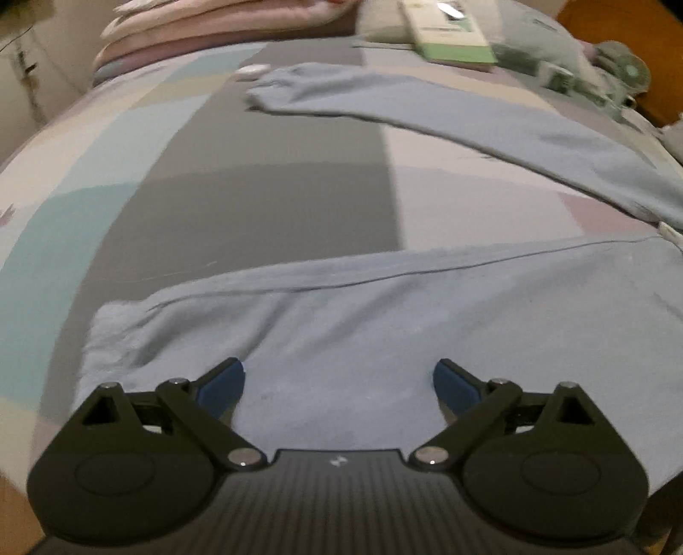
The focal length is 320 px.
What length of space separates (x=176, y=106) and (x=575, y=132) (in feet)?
1.927

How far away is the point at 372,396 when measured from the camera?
0.141 m

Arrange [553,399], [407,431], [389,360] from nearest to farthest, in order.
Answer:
[553,399], [407,431], [389,360]

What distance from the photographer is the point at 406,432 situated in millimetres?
131

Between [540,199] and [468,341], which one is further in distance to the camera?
[540,199]

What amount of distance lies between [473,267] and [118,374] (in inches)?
8.57

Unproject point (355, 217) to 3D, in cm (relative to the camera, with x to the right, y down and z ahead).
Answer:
(1.2, -4.8, 21.4)

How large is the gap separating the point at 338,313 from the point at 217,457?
0.375 feet

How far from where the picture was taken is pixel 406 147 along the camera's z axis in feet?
0.905

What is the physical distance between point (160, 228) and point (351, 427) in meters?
0.195

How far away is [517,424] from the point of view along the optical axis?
0.280 feet

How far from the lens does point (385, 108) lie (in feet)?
1.055

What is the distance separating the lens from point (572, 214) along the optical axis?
0.233 m

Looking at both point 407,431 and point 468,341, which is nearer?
point 407,431

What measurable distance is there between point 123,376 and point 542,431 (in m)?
0.184

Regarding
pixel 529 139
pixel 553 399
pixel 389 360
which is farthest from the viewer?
pixel 529 139

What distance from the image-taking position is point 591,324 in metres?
0.160

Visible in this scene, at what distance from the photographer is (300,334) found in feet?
0.525

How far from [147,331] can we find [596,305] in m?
0.287

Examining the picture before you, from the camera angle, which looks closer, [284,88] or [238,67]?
[284,88]

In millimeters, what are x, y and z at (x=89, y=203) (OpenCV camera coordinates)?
(-254, -86, 243)

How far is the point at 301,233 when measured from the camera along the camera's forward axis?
0.206 m

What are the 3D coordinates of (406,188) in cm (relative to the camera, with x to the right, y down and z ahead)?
(5.3, -7.8, 23.6)
